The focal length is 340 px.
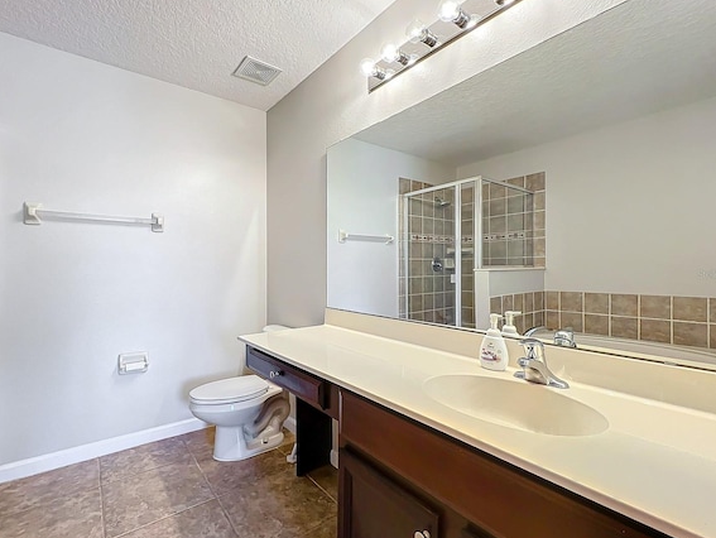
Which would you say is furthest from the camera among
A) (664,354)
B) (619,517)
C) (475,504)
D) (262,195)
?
(262,195)

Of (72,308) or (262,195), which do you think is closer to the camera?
(72,308)

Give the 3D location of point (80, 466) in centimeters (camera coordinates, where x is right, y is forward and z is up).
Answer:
(-159, 187, -113)

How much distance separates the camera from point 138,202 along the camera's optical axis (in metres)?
2.12

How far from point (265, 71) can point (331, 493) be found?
2.42 metres

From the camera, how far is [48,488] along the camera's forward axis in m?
1.68

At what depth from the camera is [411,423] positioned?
2.76ft

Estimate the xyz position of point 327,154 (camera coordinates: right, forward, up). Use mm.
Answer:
(-181, 2019, 667)

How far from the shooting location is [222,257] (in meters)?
2.45

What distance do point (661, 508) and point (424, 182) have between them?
132 cm

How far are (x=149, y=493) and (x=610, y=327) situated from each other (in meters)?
2.10

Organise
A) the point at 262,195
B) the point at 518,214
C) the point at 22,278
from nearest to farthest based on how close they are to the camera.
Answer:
1. the point at 518,214
2. the point at 22,278
3. the point at 262,195

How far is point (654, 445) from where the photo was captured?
0.70 m

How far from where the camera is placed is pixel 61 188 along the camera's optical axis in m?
1.87

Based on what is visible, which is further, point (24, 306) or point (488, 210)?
point (24, 306)

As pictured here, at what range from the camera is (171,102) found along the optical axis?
7.33 feet

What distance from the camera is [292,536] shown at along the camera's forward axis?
4.65ft

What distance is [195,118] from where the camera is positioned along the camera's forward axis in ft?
7.63

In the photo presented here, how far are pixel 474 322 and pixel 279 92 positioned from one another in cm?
202

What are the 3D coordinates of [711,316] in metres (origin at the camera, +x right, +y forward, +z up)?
(0.86, 0.88, -0.12)

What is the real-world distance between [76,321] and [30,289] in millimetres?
273

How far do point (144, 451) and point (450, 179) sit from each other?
233cm
